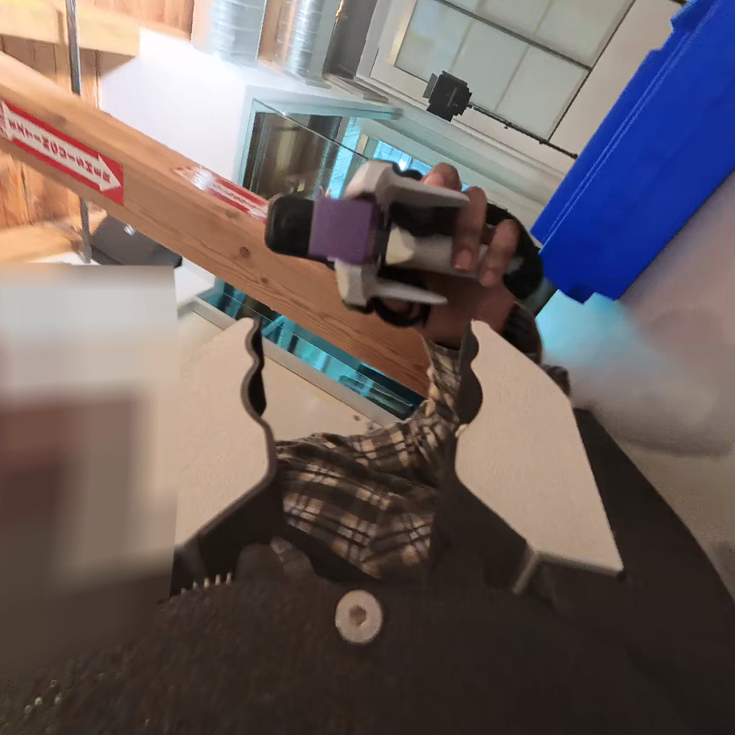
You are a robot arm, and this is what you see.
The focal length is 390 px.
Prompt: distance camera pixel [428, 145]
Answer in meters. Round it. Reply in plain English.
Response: Close to 4.4 m.

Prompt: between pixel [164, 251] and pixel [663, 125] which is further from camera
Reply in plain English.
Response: My answer is pixel [164, 251].

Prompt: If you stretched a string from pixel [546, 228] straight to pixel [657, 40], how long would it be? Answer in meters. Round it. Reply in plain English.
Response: Roughly 4.7 m in a straight line.

